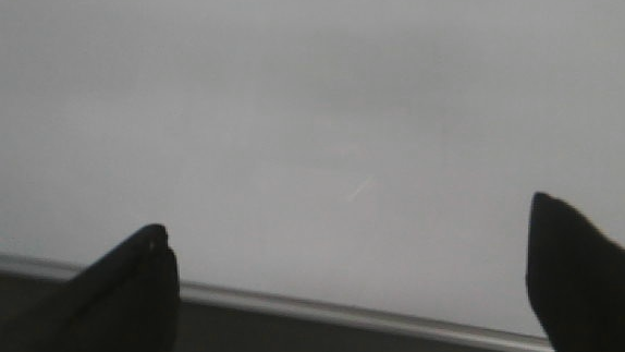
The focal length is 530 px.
### Left or right: where is the whiteboard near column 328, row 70 relative to the jaws?
A: right
B: left
B: left

### find the forward offset of the whiteboard from the fingertips along the gripper's axis
A: 3 inches
B: 5 inches
C: 9 inches
C: 9 inches

